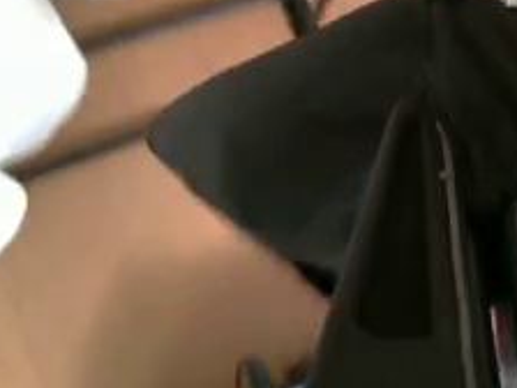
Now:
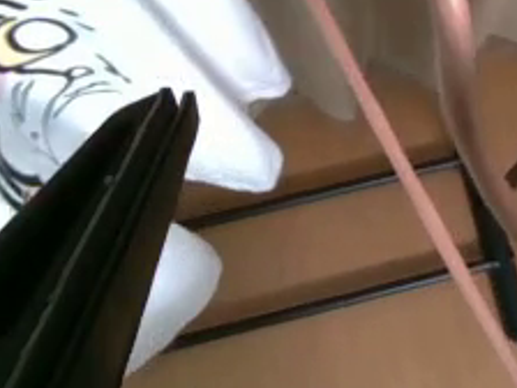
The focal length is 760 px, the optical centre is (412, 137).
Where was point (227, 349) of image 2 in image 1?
[83, 172]
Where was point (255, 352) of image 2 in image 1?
[110, 171]
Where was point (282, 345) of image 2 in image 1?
[135, 163]
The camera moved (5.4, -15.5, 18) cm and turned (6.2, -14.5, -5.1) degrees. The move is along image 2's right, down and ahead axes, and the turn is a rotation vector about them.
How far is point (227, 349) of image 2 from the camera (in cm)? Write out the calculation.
Match in image 1: (83, 172)
Lens distortion: small
Corrected for the turn = (83, 172) rotated by (-6.2, 14.5, 5.1) degrees = (286, 230)
Parallax in y = 230 - 349 = -119 px
Pixels from centre = 230 - 137 = 93 px
Depth = (focal length · move down - pixels from centre · move ahead) / parallax = (760 · (-15.5) - 93 · 18) / (-119) = (-11780 - 1674) / (-119) = -13454 / (-119) = 113.1 cm
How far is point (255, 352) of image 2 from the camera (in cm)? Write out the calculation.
Match in image 1: (110, 171)
Lens distortion: small
Corrected for the turn = (110, 171) rotated by (-6.2, 14.5, 5.1) degrees = (309, 232)
Parallax in y = 232 - 352 = -120 px
Pixels from centre = 232 - 137 = 95 px
Depth = (focal length · move down - pixels from centre · move ahead) / parallax = (760 · (-15.5) - 95 · 18) / (-120) = (-11780 - 1710) / (-120) = -13490 / (-120) = 112.4 cm
